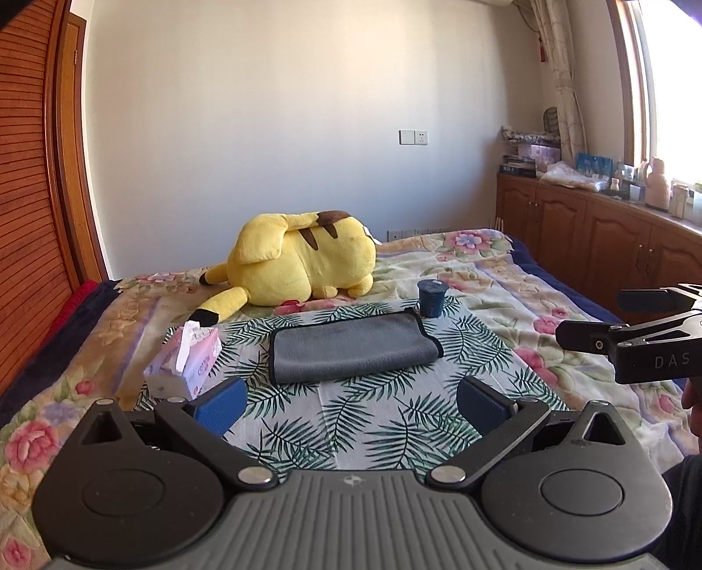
**Question:** If you measured straight from the tissue box at column 187, row 362 to the dark blue cup at column 432, row 298 with a ruler, what would you get? Give it in centimeters. A rough figure will do. Number only.
**Answer:** 49

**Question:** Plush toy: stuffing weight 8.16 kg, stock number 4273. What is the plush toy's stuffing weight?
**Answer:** 8.16 kg

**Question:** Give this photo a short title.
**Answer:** Robot gripper in a bedroom

**Question:** Please compare the grey towel at column 353, row 349 and the tissue box at column 187, row 362 and say which is nearer to the camera.
**Answer:** tissue box

**Question:** how far is it the grey towel at column 353, row 349 to the palm-leaf cloth at column 373, row 434
Give it in centimeters. A rough figure will do. Number only.
**Answer:** 19

**Question:** distance from camera to the dark blue cup at column 432, row 298? Give it in centimeters. A rough figure will do. Number only.
**Answer:** 67

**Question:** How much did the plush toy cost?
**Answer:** The photo doesn't show its price, so I can't tell.

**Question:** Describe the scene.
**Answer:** A bed with floral bedding fills the room, with a leaf-patterned cloth, a folded grey cloth, a tissue box and a dark cup laid out on it. A large yellow plush toy lies behind them near a plain wall, and wooden cabinets stand by a bright window. Black gripper parts show in the foreground and at the right edge.

